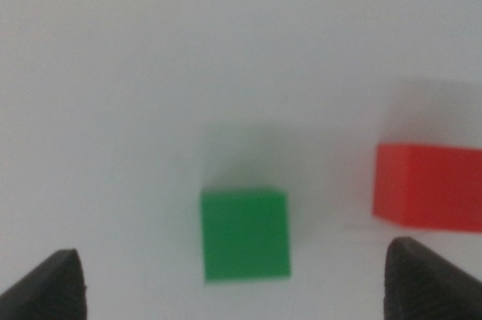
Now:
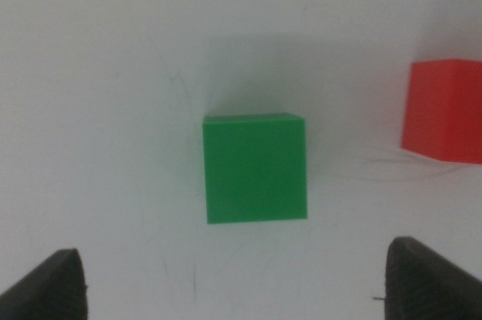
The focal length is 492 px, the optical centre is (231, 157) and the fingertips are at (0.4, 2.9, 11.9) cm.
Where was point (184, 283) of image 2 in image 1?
out of view
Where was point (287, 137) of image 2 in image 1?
[273, 207]
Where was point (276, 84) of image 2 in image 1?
[262, 162]
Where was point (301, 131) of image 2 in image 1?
[285, 201]
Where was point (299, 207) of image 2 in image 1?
[284, 267]
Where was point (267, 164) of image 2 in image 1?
[256, 231]
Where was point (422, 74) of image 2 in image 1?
[386, 154]
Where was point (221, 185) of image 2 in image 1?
[217, 249]
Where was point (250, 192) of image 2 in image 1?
[242, 254]
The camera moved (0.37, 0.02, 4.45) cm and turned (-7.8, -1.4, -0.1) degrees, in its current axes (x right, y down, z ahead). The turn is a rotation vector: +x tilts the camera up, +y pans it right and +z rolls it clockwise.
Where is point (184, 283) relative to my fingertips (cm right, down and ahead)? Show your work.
Match in image 1: out of view, so can't triangulate
Depth by eye: about 28.7 cm
Right of the camera = (x - centre x) * depth / focal length = (184 - 231) * 28.7 / 492 = -2.7 cm
Down from the camera = (y - centre y) * depth / focal length = (283 - 157) * 28.7 / 492 = 7.3 cm
Offset = (right, down, depth) - fingertips = (-2.7, 7.3, 28.7) - (0.4, 2.9, 11.9) = (-3.1, 4.4, 16.8) cm
Is that point where the fingertips would close? no
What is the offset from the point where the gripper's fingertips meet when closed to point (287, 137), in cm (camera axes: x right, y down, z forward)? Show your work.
Match in image 1: (273, 207)
Lens distortion: small
Without the rotation = (273, 207) rotated by (7.8, 1.4, 0.1) degrees = (285, 140)
Parallax in y = 140 - 137 = 3 px, too small to triangulate
Depth by eye: about 22.9 cm
Right of the camera = (x - centre x) * depth / focal length = (287 - 231) * 22.9 / 492 = 2.6 cm
Down from the camera = (y - centre y) * depth / focal length = (137 - 157) * 22.9 / 492 = -0.9 cm
Offset = (right, down, depth) - fingertips = (2.6, -0.9, 22.9) - (0.4, 2.9, 11.9) = (2.2, -3.8, 11.0) cm
Is that point where the fingertips would close? no
